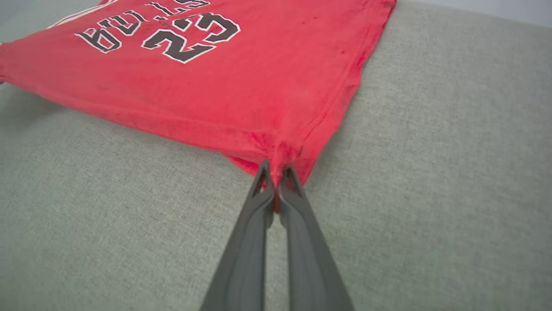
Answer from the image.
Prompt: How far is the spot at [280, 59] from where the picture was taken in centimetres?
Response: 20.1

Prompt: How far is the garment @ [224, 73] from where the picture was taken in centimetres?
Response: 19.9

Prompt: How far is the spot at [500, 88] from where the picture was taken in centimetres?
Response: 16.8

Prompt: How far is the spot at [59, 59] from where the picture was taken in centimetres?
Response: 23.4

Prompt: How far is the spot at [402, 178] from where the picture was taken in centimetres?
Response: 14.3

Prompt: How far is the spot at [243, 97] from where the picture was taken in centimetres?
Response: 18.1

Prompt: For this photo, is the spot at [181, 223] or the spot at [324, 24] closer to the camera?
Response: spot at [181, 223]

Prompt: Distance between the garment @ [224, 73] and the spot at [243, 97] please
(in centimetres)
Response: 4.0

